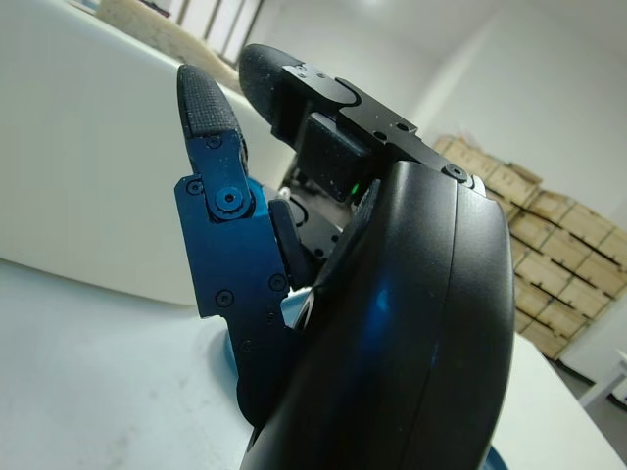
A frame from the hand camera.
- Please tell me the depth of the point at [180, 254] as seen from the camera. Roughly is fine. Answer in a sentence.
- The point at [180, 254] has a depth from the camera of 8 in.
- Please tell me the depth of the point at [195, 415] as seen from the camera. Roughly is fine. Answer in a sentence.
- The point at [195, 415] has a depth from the camera of 7 in.
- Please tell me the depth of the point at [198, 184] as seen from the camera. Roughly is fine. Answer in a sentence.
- The point at [198, 184] has a depth from the camera of 3 in.
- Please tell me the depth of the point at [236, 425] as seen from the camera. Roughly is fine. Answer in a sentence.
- The point at [236, 425] has a depth from the camera of 7 in.
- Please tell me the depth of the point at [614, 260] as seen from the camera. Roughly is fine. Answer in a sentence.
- The point at [614, 260] has a depth from the camera of 108 in.
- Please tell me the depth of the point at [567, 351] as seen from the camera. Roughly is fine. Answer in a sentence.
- The point at [567, 351] has a depth from the camera of 121 in.
